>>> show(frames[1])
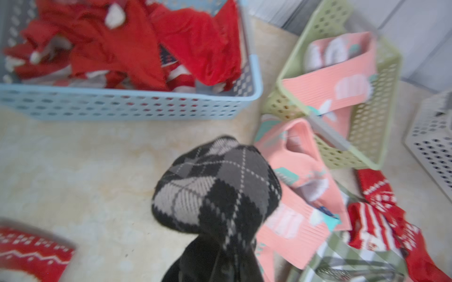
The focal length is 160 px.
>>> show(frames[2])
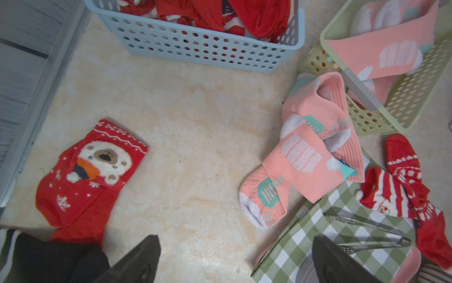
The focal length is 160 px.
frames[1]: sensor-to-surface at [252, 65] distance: 21 cm
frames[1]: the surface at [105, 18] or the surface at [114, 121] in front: The surface at [105, 18]
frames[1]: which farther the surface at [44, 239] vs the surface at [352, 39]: The surface at [352, 39]
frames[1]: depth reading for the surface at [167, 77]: 23 cm
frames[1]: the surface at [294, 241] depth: 20 cm
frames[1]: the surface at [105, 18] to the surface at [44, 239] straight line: 23 cm
